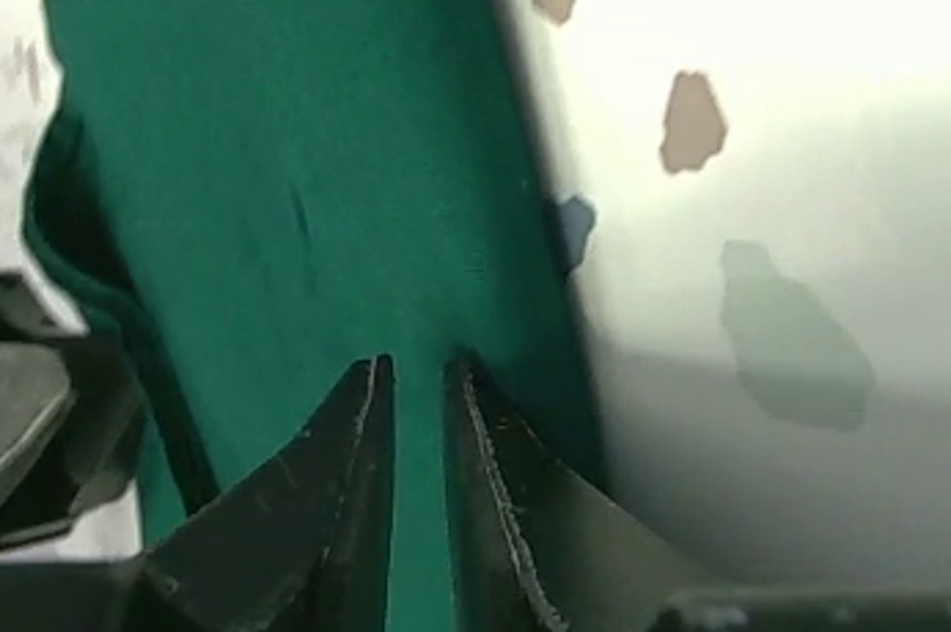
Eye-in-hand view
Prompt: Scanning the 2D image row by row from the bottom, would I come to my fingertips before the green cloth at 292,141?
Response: Yes.

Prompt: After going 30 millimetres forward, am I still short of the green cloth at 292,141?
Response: Yes

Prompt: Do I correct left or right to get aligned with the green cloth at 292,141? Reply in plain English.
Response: That's left.

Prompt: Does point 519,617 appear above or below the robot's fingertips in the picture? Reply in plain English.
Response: Point 519,617 appears below the robot's fingertips in the picture.

